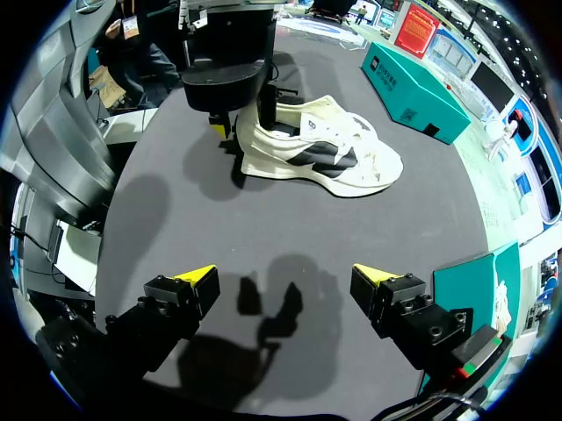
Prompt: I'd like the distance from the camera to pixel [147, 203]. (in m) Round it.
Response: 0.25 metres

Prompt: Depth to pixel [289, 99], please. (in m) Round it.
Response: 0.39 metres

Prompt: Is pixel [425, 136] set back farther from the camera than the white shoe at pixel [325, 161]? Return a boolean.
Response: true

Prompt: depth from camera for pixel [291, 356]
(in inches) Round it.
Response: 7 inches

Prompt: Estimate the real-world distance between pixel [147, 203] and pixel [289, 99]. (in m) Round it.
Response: 0.37 metres

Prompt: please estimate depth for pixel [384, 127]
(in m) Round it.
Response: 0.40 metres

